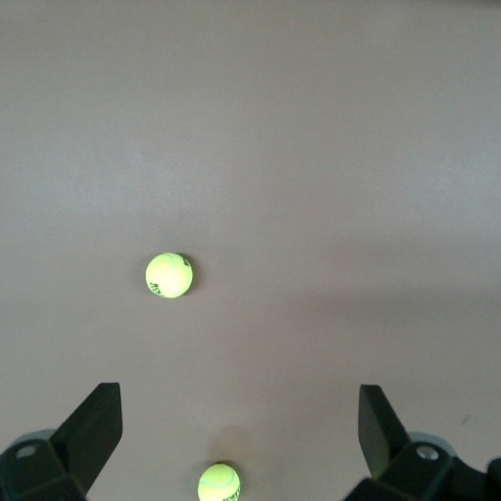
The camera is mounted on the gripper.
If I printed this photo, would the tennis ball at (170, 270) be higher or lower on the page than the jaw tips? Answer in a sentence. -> The tennis ball at (170, 270) is higher in the photo.
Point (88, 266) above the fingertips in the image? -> Yes.
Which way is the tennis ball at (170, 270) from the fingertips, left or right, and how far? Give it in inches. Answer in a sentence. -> In the left-right direction, the tennis ball at (170, 270) is displaced from the claw by 5.1 inches to the left.
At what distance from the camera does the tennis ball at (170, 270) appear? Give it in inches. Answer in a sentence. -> The tennis ball at (170, 270) sits 23.3 inches from the camera.
